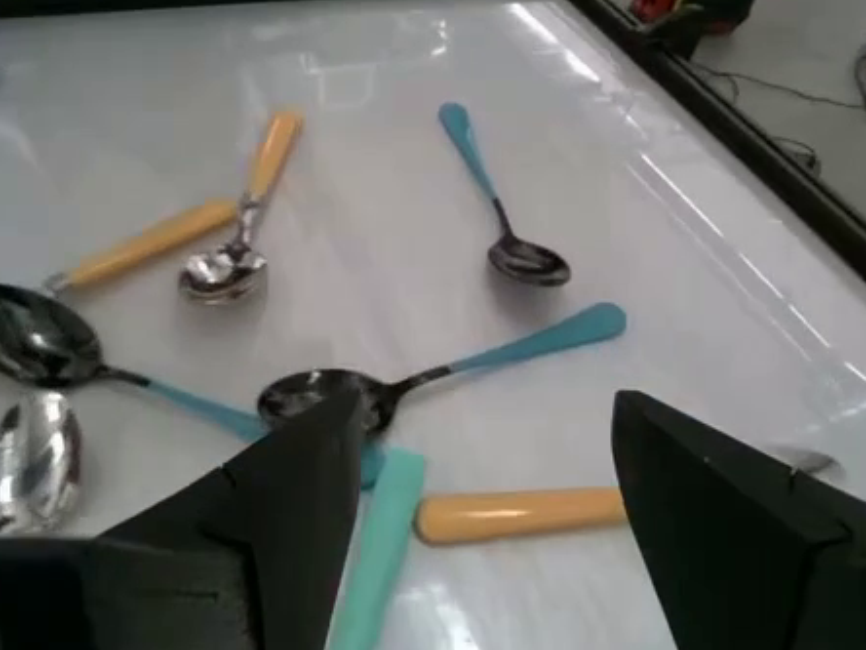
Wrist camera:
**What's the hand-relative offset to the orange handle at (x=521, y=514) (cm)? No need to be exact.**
It's 3cm right, 12cm down and 13cm forward.

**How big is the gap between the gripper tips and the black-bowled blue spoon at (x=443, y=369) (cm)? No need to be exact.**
Distance is 20cm.

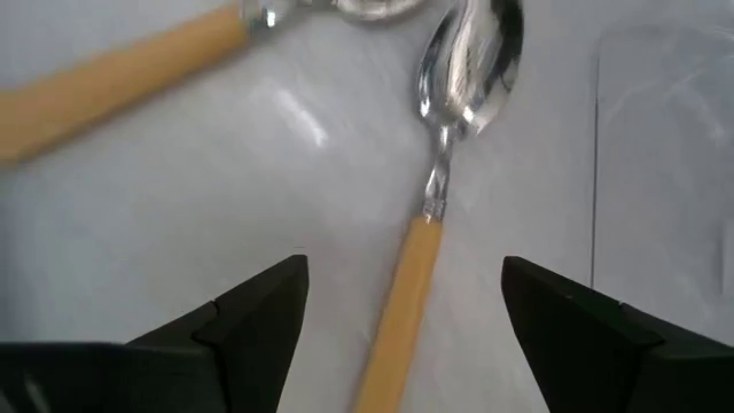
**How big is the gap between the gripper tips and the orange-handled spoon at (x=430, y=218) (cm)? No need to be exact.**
Distance is 6cm.

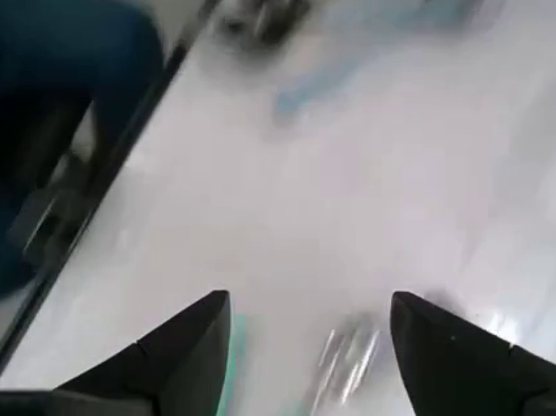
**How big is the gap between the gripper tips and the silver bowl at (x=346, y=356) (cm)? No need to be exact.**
Distance is 22cm.

